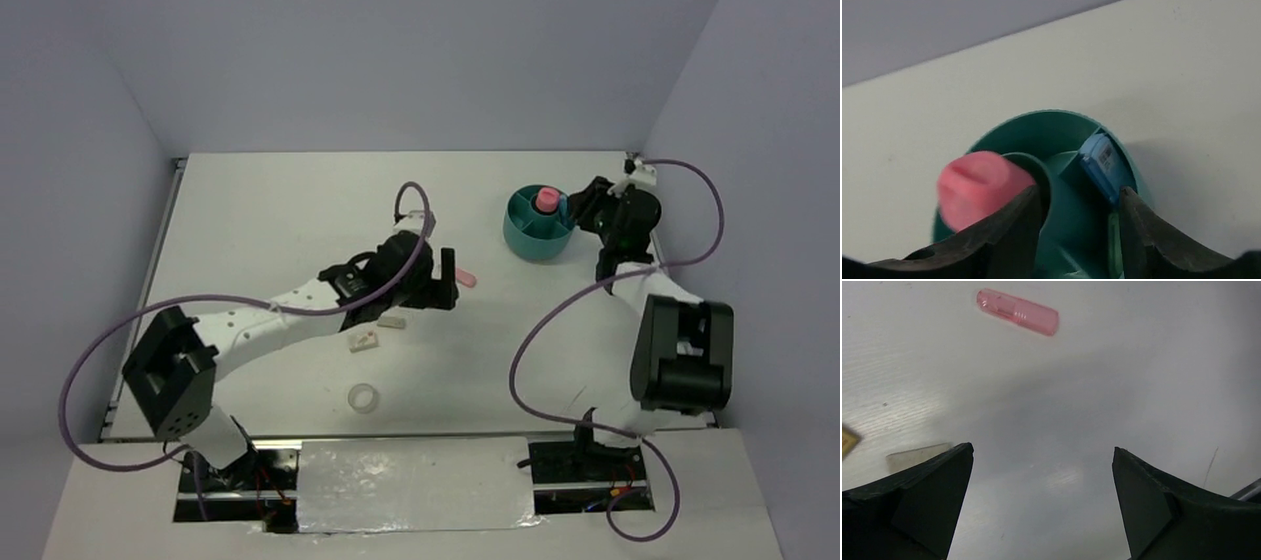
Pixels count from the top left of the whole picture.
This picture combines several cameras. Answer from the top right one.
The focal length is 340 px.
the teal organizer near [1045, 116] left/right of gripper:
left
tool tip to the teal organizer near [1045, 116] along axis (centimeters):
10
